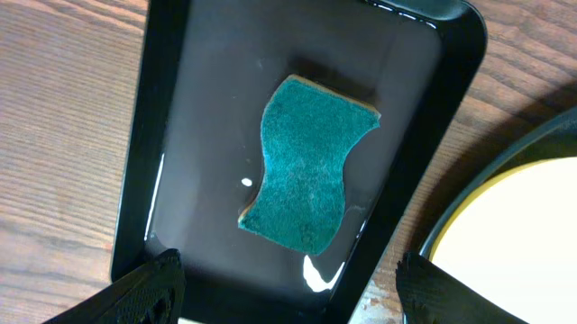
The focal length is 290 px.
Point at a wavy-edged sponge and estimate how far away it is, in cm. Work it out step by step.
Position in the image: (306, 166)
Endpoints: (273, 242), (332, 91)
Apparent size = √((332 - 273)² + (242 - 91)²) = 162 px
Actual size ≈ 11.6 cm
Distance from the camera = focal length × actual size / apparent size = 290 × 11.6 / 162 = 20.8 cm
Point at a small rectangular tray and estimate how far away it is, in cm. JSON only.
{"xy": [148, 135], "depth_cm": 20.7}
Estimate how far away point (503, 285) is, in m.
0.25
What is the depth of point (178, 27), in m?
0.20
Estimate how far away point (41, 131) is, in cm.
23.2
